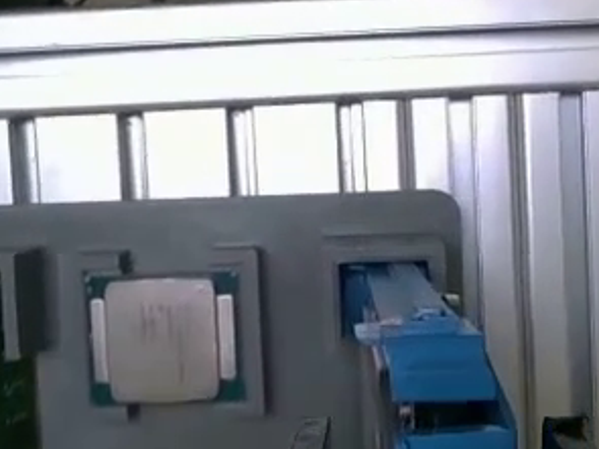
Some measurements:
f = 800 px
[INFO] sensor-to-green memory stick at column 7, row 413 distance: 28 centimetres.
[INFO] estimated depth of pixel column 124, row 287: 27 centimetres.
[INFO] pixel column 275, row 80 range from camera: 29 centimetres.
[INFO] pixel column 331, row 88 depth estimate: 28 centimetres.
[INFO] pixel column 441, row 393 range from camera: 14 centimetres.
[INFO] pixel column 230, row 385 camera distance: 28 centimetres.
